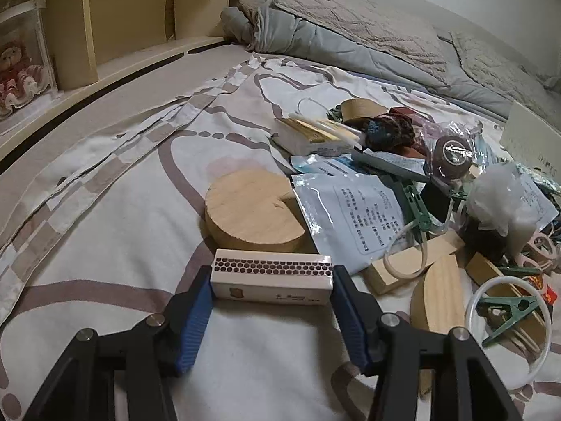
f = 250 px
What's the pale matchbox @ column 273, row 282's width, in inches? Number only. 0.9
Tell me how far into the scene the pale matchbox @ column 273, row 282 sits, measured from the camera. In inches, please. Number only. 4.1
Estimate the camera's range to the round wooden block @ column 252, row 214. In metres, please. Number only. 0.146
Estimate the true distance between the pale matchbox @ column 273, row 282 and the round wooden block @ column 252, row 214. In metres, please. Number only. 0.051
